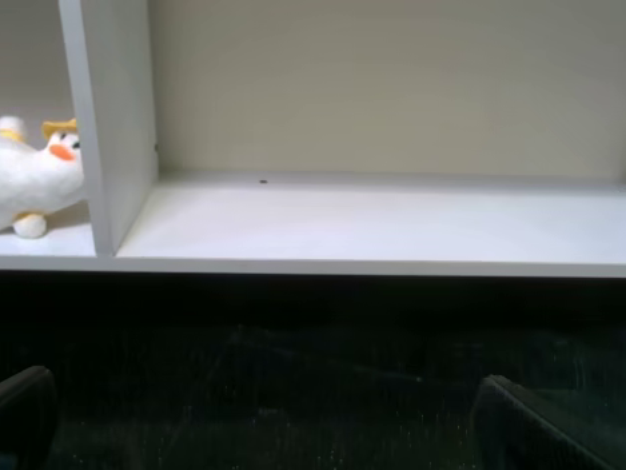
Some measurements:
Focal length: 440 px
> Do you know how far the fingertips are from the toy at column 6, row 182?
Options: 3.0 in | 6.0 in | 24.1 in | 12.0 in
12.0 in
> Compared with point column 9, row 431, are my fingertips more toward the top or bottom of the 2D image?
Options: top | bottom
top
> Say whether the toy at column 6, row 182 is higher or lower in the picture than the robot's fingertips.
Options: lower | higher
higher
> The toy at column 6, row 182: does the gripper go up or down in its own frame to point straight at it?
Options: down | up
down
